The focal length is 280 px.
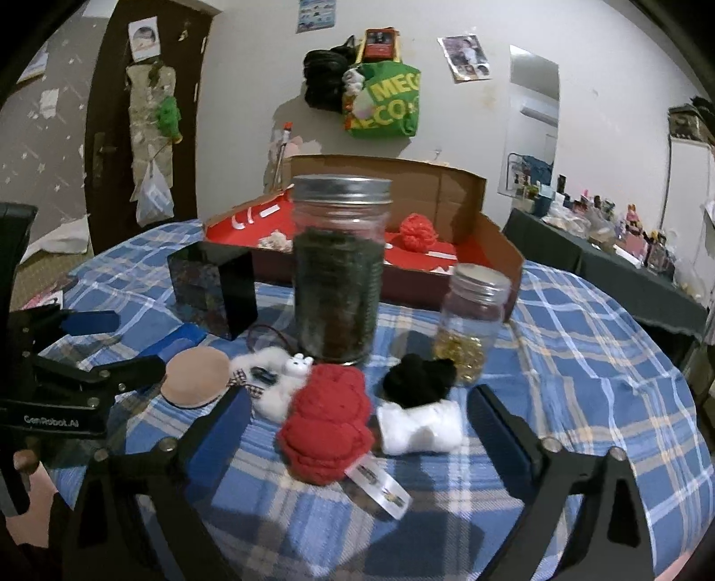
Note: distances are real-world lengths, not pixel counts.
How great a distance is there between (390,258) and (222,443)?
13.23 inches

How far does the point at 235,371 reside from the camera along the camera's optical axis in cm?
16.5

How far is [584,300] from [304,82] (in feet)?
4.853

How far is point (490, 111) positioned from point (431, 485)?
1464 millimetres

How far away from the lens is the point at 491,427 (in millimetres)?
83

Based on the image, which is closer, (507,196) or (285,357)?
(285,357)

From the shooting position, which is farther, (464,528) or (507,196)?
(507,196)

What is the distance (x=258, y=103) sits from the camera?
3.592 feet

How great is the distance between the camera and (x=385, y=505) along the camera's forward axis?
9.5cm

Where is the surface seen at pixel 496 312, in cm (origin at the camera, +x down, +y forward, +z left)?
(0.1, 16.0, -8.8)

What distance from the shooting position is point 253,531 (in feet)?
0.287

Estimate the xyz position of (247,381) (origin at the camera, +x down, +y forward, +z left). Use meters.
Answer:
(0.044, 0.158, 0.069)

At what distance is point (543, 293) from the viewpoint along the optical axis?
32.5 cm

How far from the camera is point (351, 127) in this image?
1.003 metres

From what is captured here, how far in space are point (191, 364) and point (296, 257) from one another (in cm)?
10.7

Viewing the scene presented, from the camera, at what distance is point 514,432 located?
7.1 centimetres

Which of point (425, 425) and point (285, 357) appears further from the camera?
point (285, 357)

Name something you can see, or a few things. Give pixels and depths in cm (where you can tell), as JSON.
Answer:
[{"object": "tall glass jar", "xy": [340, 277]}, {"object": "white soft roll", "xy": [420, 425], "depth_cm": 13.4}]
